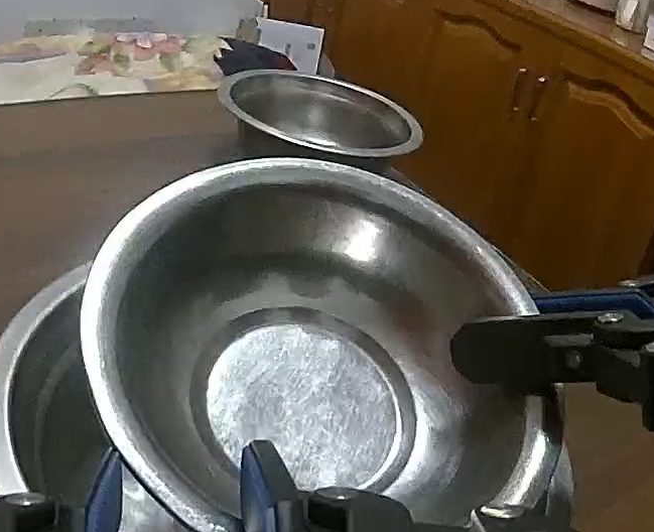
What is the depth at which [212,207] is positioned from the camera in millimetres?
216

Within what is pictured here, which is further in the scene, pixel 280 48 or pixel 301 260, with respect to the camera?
pixel 280 48

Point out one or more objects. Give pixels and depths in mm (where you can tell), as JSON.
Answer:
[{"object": "larger bowl", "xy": [31, 388]}, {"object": "steel bowl", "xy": [313, 348], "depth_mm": 231}]

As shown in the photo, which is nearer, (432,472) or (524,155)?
(432,472)

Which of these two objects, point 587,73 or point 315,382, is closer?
point 315,382

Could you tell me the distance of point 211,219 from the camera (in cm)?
21.7

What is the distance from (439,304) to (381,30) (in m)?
1.812

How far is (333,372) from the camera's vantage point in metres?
0.229

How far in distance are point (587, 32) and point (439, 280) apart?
1.378m

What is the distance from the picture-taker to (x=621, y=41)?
1401 mm

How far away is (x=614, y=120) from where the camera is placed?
1401mm

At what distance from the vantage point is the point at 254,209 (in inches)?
8.92

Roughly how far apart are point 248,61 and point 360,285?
1308mm

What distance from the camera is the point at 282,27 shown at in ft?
7.215

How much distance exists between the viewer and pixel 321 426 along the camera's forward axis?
0.217 meters

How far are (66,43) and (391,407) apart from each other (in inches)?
53.65

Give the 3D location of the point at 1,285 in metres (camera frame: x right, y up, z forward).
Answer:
(-0.149, -0.009, 0.323)

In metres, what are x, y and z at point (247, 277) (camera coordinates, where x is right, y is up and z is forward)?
(-0.024, -0.004, 0.229)
